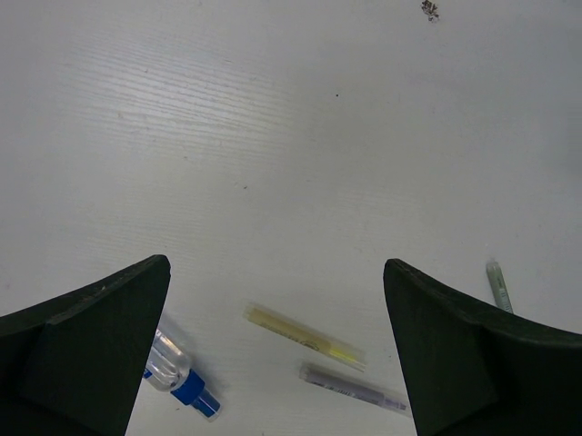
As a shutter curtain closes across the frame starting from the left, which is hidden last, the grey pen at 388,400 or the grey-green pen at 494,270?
the grey-green pen
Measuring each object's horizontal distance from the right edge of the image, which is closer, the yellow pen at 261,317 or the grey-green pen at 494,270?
the grey-green pen
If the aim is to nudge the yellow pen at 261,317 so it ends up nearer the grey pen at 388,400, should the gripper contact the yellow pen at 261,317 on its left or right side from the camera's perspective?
left
